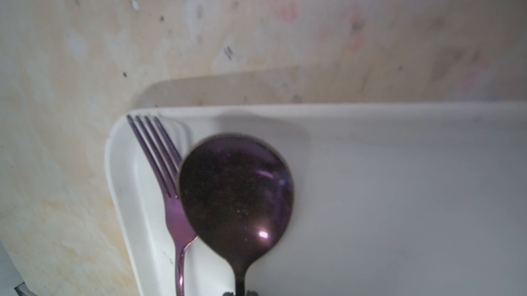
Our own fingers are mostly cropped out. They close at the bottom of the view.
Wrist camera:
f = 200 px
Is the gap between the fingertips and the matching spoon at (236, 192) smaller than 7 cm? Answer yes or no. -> yes
